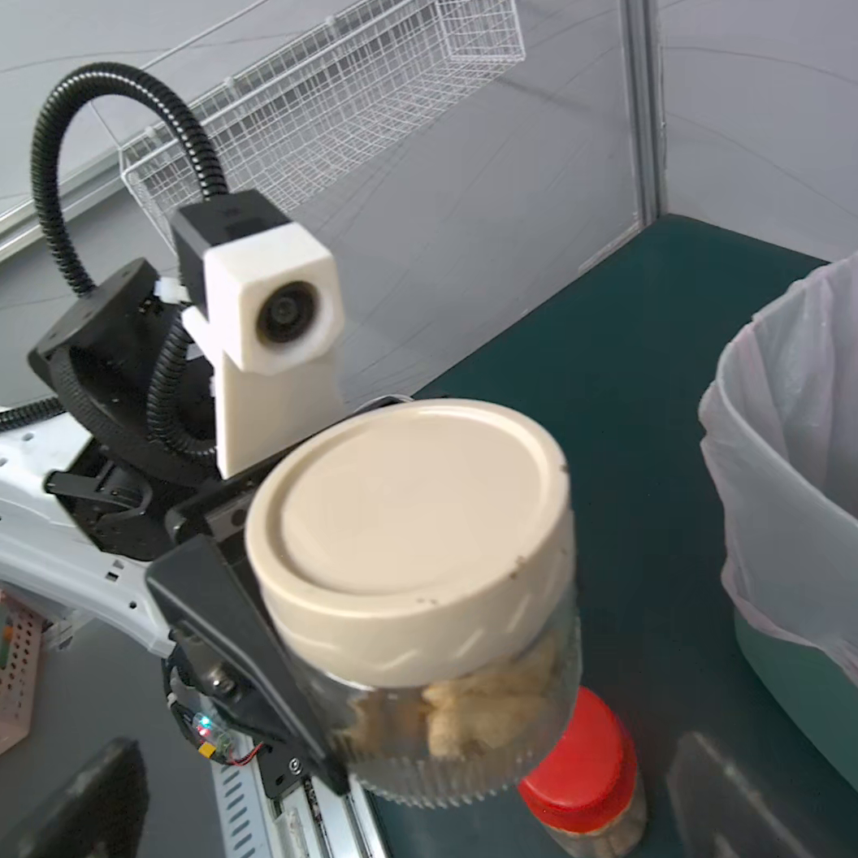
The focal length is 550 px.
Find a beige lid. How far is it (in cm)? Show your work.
Pixel: (408, 536)
Endpoints: (258, 580), (568, 507)
Size in pixels = √((568 - 258)² + (580 - 507)²) = 318 px
Physical size ≈ 6.8 cm
Depth = focal length × physical size / size in pixels = 550 × 6.8 / 318 = 11.8 cm
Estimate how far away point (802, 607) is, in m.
0.23
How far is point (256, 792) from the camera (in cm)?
49.1
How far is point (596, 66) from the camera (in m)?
0.73
